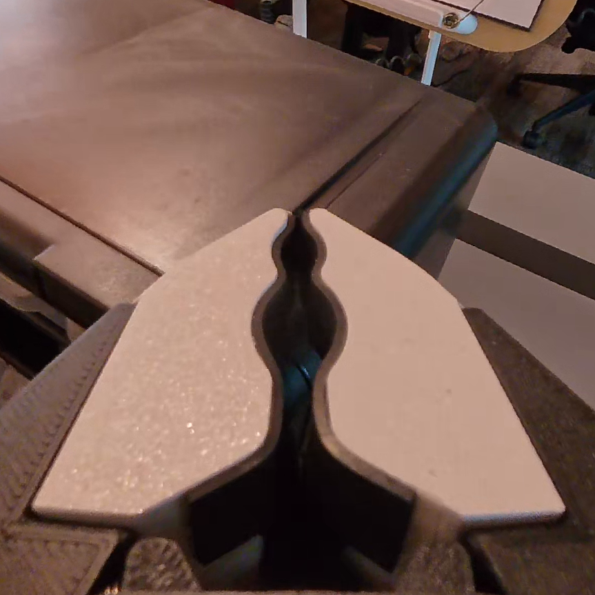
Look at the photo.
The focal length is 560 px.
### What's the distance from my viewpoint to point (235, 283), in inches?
4.0 in

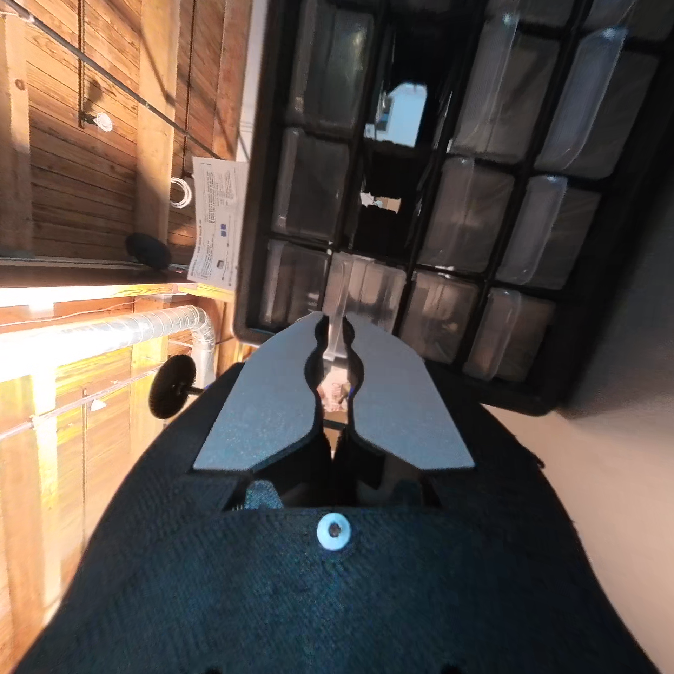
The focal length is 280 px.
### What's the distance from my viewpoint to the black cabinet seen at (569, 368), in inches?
6.4 in

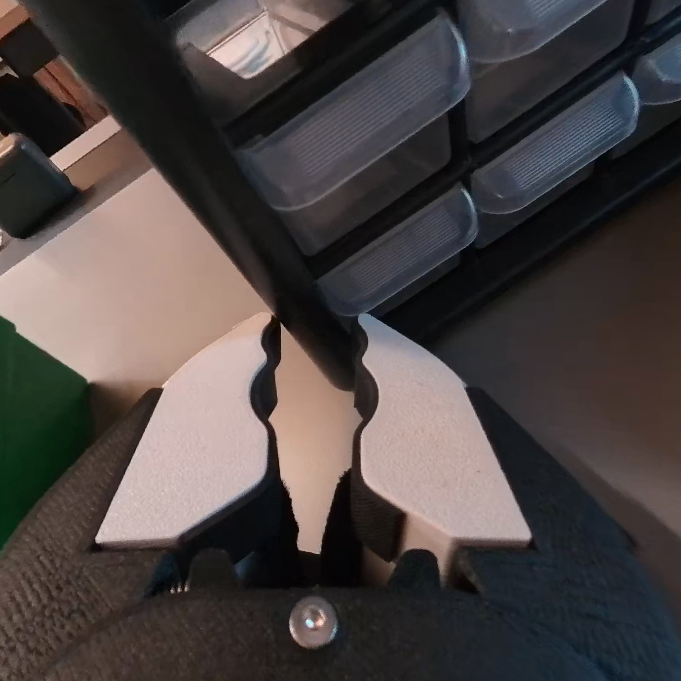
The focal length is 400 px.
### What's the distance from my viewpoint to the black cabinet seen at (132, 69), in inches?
2.5 in

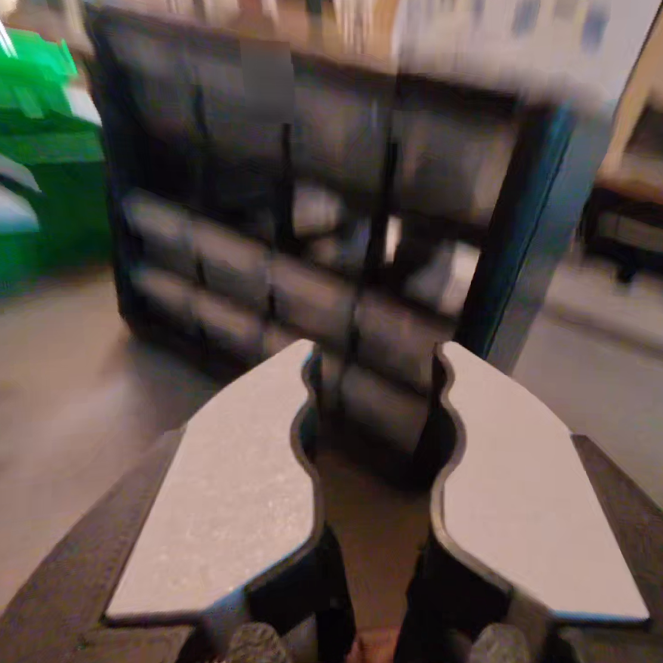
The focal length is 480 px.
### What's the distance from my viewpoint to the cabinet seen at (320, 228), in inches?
10.3 in

